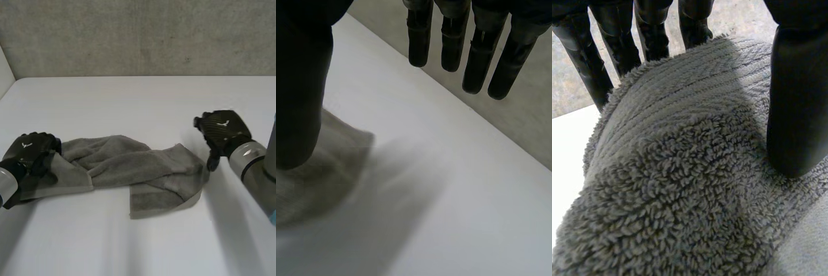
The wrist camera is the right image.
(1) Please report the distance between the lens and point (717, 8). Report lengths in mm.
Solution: Roughly 702 mm.
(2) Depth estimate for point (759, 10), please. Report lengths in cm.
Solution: Close to 76.1 cm.
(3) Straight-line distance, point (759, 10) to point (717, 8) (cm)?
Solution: It's about 15.4 cm.
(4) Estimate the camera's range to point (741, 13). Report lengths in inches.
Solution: It's 29.1 in away.
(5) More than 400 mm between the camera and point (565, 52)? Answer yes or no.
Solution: Yes
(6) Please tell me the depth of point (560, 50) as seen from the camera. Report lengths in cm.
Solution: Maybe 57.1 cm.
